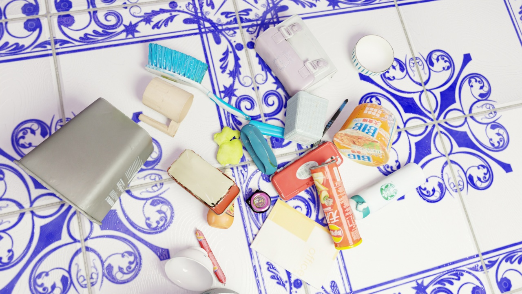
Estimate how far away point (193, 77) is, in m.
0.963
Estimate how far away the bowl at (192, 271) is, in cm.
87.8
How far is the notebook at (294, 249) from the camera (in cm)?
95.6
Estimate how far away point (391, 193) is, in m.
0.951
